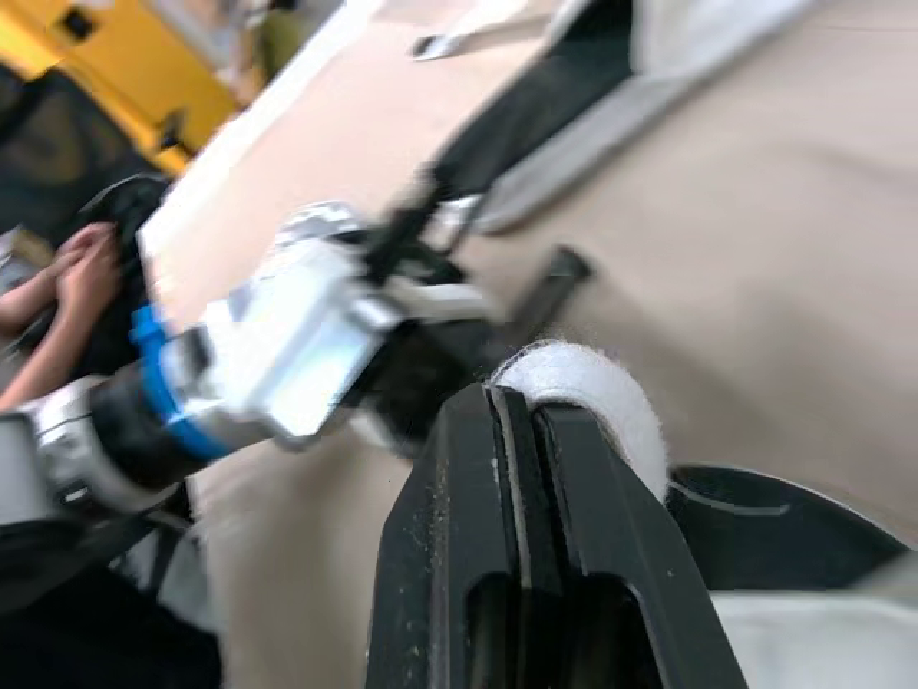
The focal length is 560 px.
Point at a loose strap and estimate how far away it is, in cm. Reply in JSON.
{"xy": [595, 395], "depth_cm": 9.1}
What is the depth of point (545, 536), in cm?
6.2
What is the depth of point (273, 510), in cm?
29.2
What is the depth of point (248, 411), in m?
0.168
